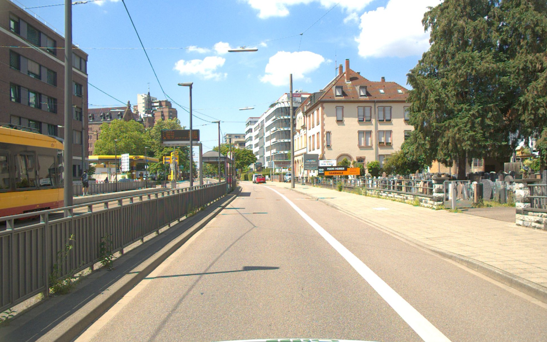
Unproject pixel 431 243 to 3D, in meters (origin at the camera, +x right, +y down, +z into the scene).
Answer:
(3.32, 1.56, 9.94)

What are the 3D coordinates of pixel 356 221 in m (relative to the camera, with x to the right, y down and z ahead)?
(2.58, 1.67, 15.20)

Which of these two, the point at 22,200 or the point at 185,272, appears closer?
the point at 185,272

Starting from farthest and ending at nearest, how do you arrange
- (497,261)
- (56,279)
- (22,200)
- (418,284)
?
(22,200) → (497,261) → (418,284) → (56,279)

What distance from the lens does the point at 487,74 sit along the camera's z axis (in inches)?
1001

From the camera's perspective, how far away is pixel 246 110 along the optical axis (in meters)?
51.8

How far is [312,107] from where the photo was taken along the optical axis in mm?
70308

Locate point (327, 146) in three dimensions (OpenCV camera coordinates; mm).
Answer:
(7052, -2903, 65319)

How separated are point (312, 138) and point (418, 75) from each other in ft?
144

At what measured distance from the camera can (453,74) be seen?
25.1m

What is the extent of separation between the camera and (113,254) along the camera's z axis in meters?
6.93

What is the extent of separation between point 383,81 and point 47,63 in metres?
46.1

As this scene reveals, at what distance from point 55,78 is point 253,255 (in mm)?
51993

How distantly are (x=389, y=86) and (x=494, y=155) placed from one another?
4537cm

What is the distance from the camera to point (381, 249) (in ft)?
30.7

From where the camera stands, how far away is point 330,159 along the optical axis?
6545 centimetres

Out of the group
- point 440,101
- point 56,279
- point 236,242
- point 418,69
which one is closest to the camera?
point 56,279

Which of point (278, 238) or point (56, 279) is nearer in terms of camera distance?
point (56, 279)

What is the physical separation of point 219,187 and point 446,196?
13991mm

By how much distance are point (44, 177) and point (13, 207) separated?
2.41m

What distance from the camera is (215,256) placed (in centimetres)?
859

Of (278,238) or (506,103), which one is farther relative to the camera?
(506,103)

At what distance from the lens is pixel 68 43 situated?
6.19 meters
